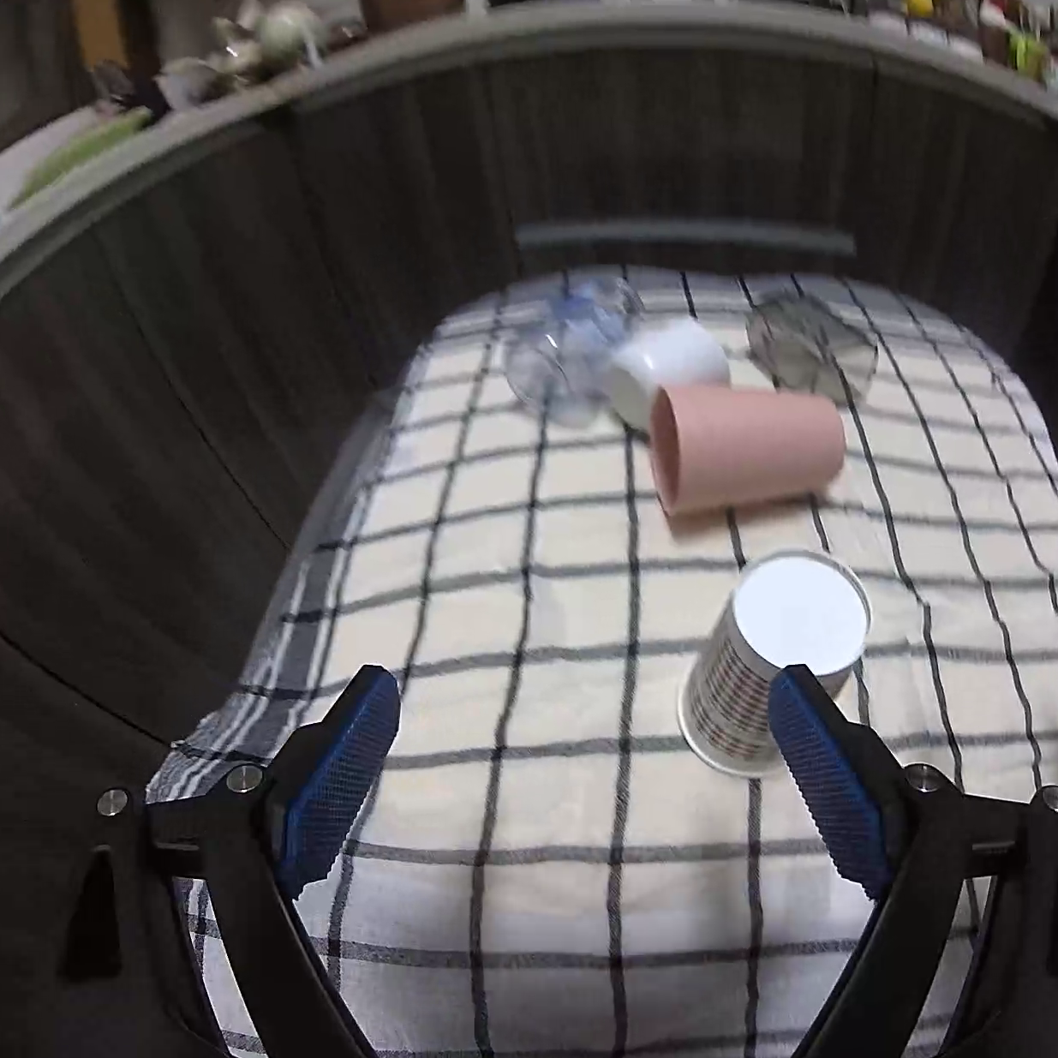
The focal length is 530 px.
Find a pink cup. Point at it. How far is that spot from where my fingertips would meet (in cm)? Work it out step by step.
Where the fingertips would meet: at (582, 667), depth ≈ 13.1 cm
Pink cup: at (720, 445), depth ≈ 26.6 cm
Ahead = object depth − fingertip depth = 26.6 − 13.1 = 13.5 cm
Right of the fingertips ≈ 7.1 cm
Down from the fingertips ≈ -7.9 cm
Straight-line distance = √(ahead² + right² + down²) = √(13.5² + 7.1² + (-7.9)²) = 17.2 cm
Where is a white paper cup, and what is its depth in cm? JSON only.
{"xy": [796, 607], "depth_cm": 16.8}
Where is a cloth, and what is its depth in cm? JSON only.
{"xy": [544, 882], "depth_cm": 19.1}
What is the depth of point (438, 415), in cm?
39.6
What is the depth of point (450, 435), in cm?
37.9
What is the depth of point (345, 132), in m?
0.630
